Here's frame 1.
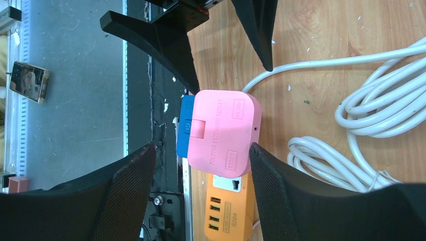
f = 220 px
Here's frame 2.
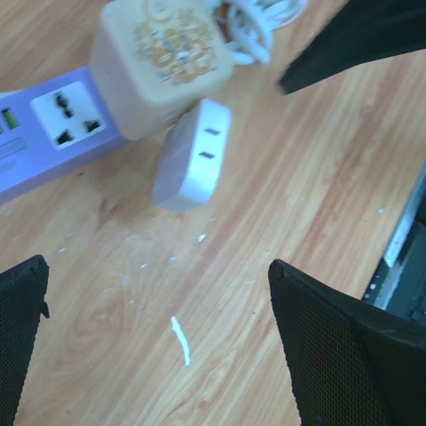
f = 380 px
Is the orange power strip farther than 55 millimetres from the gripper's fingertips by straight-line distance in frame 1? Yes
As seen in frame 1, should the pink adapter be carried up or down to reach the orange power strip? down
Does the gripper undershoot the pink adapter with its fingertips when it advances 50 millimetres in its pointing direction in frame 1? No
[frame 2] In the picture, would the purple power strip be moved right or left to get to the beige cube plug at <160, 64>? right
